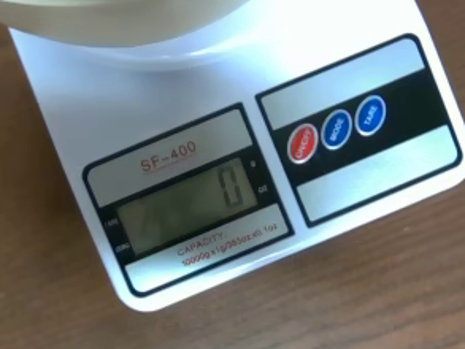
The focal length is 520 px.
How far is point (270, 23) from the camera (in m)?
0.197
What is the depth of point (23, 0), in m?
0.119
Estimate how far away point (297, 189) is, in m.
0.199
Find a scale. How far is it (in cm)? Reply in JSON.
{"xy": [259, 132], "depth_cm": 19.8}
